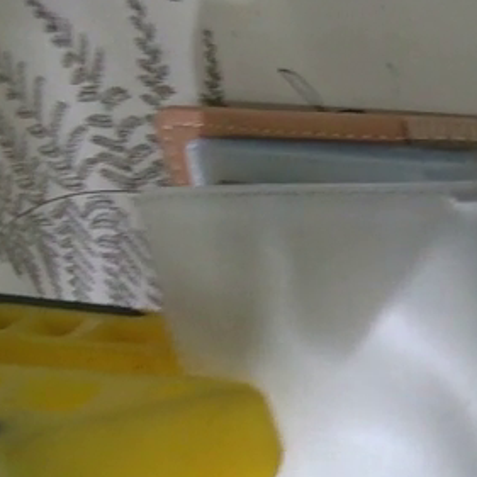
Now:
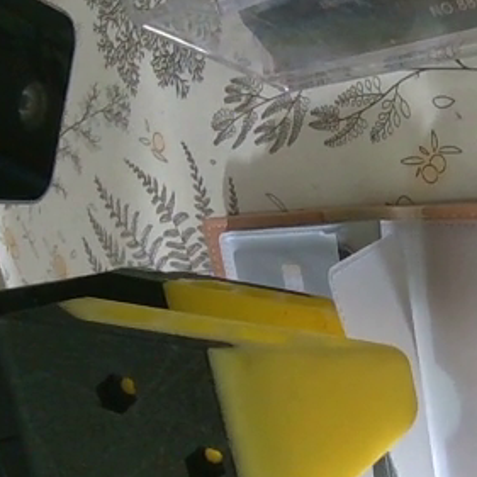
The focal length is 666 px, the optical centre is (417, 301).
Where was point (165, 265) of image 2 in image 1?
[92, 173]
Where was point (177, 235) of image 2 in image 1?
[110, 126]
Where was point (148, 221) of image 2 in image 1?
[60, 96]
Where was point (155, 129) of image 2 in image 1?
out of view
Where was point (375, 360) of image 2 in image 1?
moved
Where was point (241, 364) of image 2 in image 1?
moved
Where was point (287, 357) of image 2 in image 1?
moved
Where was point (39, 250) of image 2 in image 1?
out of view
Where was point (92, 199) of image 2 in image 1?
out of view
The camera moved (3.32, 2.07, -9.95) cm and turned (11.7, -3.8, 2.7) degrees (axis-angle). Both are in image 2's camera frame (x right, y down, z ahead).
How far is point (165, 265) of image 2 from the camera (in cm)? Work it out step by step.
In image 1: (92, 173)
Lens distortion: small
With the camera's turn undone = (92, 173) rotated by (-11.7, 3.8, -2.7) degrees = (147, 326)
Disparity in y = 326 - 265 = 61 px
Pixels from centre = 326 - 301 = 25 px
Depth = (focal length * move down - pixels from centre * move ahead) / disparity = (666 * 2.07 - 25 * (-9.95)) / 61 = (1378.62 - (-248.75)) / 61 = 1627.37 / 61 = 26.7 cm
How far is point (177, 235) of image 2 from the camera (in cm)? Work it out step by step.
In image 1: (110, 126)
Lens distortion: small
With the camera's turn undone = (110, 126) rotated by (-11.7, 3.8, -2.7) degrees = (166, 281)
Disparity in y = 281 - 235 = 46 px
Pixels from centre = 281 - 301 = -20 px
Depth = (focal length * move down - pixels from centre * move ahead) / disparity = (666 * 2.07 - (-20) * (-9.95)) / 46 = (1378.62 - 199) / 46 = 1179.62 / 46 = 25.6 cm
